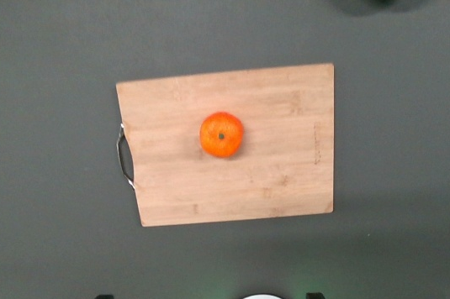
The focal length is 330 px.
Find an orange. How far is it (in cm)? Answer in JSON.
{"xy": [221, 131], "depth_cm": 46.0}
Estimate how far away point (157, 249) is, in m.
0.593
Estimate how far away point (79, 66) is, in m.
0.500
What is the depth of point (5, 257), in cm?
59.9
